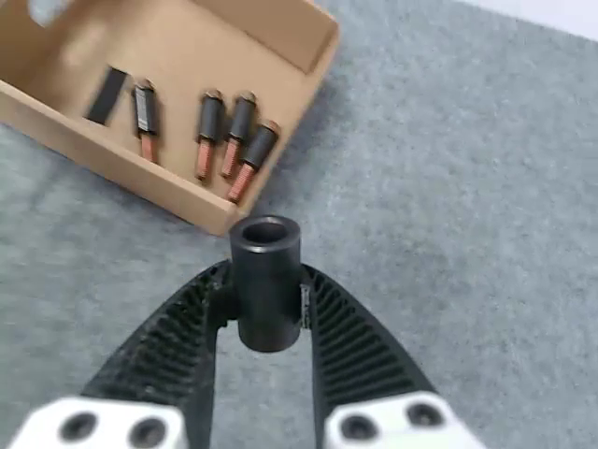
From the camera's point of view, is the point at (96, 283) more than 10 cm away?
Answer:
yes
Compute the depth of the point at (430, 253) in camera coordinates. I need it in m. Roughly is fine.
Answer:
0.38
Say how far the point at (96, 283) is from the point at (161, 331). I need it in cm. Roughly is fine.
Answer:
22
